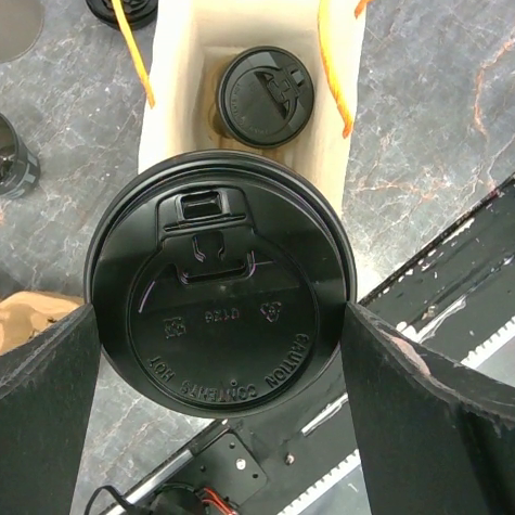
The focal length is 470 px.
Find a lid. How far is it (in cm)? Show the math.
Pixel: (220, 271)
Edges: (177, 157), (265, 408)
Apparent span = sqrt((265 - 177)^2 + (408 - 157)^2) = 266 px
Physical span: about 8.4 cm
Distance from the camera = focal length * physical span / apparent span = 470 * 8.4 / 266 = 14.8 cm
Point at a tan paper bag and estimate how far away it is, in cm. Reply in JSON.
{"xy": [210, 26], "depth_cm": 43.0}
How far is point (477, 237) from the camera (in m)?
0.524
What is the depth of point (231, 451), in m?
0.507
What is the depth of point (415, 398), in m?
0.088
